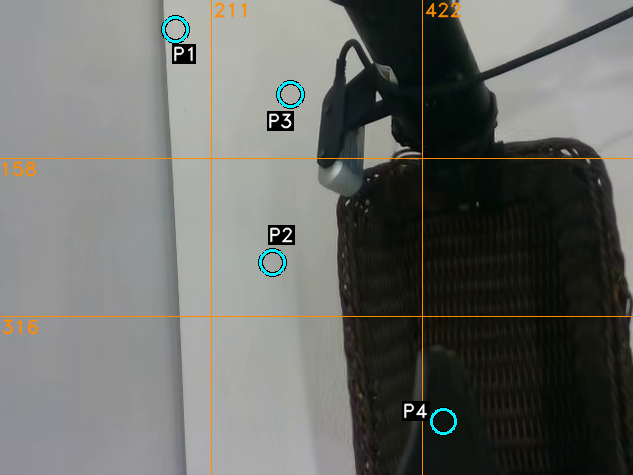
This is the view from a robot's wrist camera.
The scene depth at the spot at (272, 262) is 62.7 cm.
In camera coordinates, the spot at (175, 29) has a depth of 72.6 cm.
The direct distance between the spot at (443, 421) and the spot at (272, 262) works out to 53.7 cm.
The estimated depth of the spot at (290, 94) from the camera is 65.6 cm.
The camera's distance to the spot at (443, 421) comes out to 9.5 cm.
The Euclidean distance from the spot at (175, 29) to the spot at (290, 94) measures 18.2 cm.
